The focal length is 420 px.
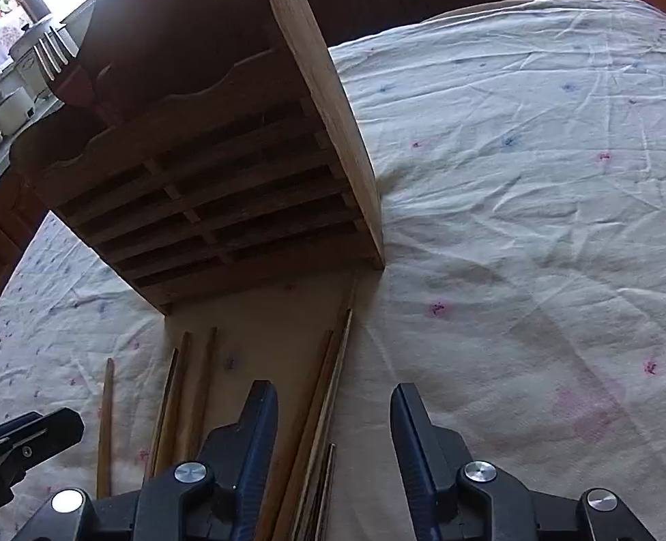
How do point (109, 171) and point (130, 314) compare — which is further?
point (130, 314)

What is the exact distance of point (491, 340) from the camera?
16.0cm

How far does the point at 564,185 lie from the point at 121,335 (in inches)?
10.91

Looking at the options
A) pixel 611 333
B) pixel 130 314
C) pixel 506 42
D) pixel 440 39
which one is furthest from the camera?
pixel 440 39

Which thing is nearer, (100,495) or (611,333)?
(611,333)

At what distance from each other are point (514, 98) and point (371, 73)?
14.2cm

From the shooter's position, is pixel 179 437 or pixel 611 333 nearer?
pixel 611 333

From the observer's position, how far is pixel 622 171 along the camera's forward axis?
7.23 inches

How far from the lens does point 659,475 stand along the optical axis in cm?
9.9

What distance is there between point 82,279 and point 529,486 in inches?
13.56

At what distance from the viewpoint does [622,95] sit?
0.219 meters

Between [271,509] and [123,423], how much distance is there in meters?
0.106

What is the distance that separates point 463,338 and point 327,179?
0.085 m

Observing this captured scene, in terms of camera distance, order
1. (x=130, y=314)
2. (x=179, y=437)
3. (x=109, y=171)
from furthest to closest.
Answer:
(x=130, y=314) > (x=179, y=437) > (x=109, y=171)

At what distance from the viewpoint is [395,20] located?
3.599ft

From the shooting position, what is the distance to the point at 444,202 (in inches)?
8.53

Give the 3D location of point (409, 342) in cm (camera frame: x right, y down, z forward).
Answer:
(3.2, 3.0, 17.3)

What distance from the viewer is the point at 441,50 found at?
33.6 cm

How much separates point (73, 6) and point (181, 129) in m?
2.460

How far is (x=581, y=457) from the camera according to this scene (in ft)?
0.384

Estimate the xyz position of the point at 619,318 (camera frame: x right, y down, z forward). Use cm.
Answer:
(11.7, 1.9, 14.1)

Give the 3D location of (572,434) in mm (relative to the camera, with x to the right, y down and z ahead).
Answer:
(85, 57, 123)

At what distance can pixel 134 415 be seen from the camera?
0.200m
